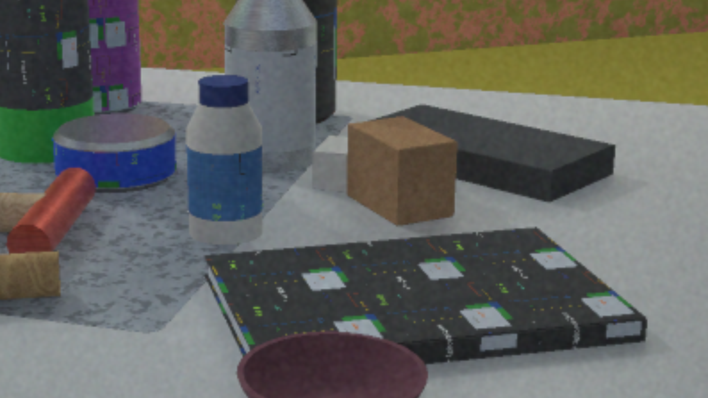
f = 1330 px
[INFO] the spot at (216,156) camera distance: 79 centimetres
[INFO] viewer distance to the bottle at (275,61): 92 centimetres
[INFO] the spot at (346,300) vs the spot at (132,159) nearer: the spot at (346,300)
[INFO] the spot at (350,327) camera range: 66 centimetres
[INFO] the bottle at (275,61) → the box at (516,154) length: 18 centimetres
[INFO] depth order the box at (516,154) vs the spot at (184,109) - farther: the spot at (184,109)
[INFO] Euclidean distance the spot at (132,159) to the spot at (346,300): 25 centimetres
